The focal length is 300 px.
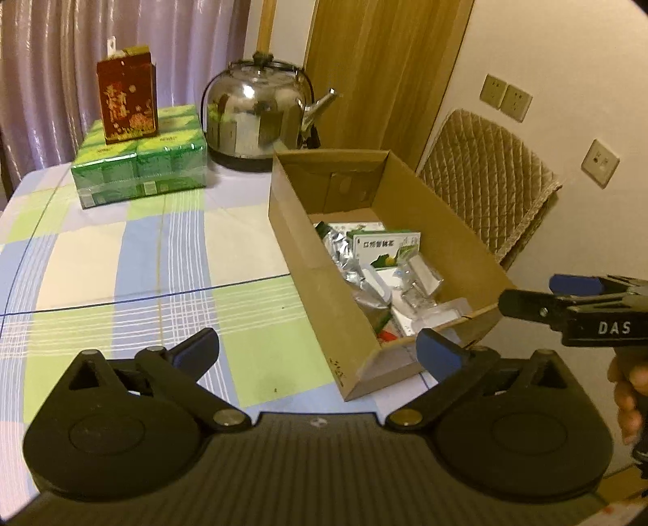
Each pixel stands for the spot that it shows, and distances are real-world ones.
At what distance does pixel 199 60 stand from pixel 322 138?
88.5 centimetres

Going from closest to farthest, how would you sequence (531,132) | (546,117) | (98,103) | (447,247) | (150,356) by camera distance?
1. (150,356)
2. (447,247)
3. (546,117)
4. (531,132)
5. (98,103)

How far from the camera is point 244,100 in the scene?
1.727 ft

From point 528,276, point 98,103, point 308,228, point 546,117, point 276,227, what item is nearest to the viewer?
point 308,228

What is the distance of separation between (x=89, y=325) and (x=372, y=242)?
16.21 inches

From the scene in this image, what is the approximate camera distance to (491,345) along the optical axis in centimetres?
84.3

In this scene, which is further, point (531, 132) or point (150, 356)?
point (531, 132)

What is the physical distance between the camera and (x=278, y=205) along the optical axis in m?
0.438

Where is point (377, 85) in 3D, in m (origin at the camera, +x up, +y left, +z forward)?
(0.482, -0.164, 0.739)

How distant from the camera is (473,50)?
67.5 centimetres

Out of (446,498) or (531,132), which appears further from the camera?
(531,132)

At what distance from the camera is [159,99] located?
1.179 metres

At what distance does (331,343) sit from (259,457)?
0.908 ft

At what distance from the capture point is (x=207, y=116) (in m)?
0.561

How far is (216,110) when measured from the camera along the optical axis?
0.534m

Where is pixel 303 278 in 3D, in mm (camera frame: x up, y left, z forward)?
(-26, 19, 378)

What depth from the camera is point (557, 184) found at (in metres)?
0.533

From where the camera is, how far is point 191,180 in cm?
51.7

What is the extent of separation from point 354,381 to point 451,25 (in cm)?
96.9

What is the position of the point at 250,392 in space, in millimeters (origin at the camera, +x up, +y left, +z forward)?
(-146, 74, 300)

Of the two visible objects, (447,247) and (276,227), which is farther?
(276,227)

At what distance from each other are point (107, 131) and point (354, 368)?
558 millimetres

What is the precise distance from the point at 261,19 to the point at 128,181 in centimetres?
80.0
